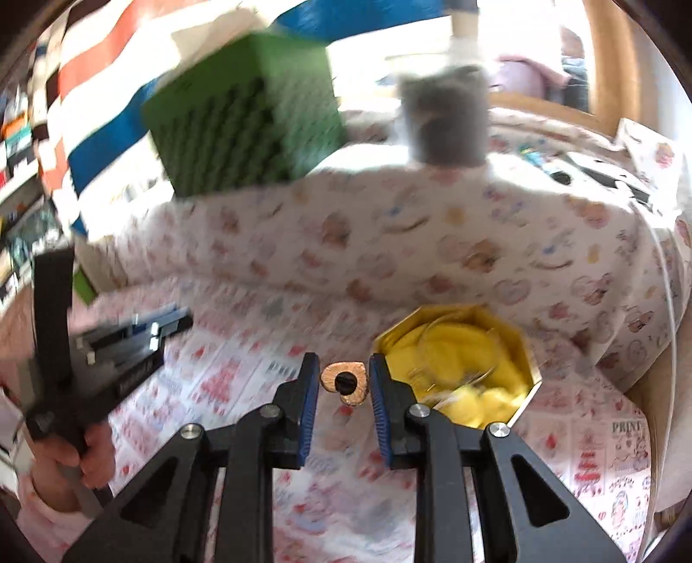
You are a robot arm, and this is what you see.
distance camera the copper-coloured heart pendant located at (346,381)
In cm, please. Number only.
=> 11.8
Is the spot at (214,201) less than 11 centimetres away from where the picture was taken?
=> No.
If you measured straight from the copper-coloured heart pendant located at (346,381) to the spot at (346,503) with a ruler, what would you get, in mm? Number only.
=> 103
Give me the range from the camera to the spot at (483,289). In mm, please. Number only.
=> 221
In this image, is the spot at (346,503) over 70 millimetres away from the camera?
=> Yes.
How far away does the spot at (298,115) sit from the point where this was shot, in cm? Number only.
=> 17.8
